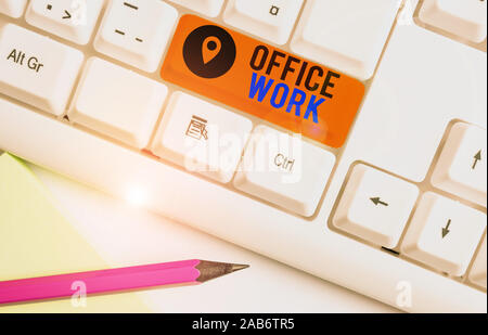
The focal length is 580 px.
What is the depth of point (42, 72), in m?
0.146
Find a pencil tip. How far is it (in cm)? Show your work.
Location: (216, 269)
Endpoints: (200, 272), (248, 266)
Apparent span = sqrt((248 - 200)**2 + (272 - 266)**2) = 48 px
True span ~ 1.3 cm
Depth = focal length * true span / apparent span = 580 * 1.3 / 48 = 15.7 cm
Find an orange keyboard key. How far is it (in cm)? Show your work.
Location: (262, 80)
Endpoints: (171, 43), (354, 117)
Apparent span = sqrt((354 - 171)**2 + (117 - 43)**2) = 197 px
True span ~ 5.0 cm
Depth = focal length * true span / apparent span = 580 * 5.0 / 197 = 14.7 cm
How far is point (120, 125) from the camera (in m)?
0.147
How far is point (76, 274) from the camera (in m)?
0.158
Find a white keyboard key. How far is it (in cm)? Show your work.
Location: (284, 170)
Endpoints: (244, 153), (324, 188)
Apparent span = sqrt((324 - 244)**2 + (188 - 153)**2) = 87 px
True span ~ 2.2 cm
Depth = focal length * true span / apparent span = 580 * 2.2 / 87 = 14.7 cm
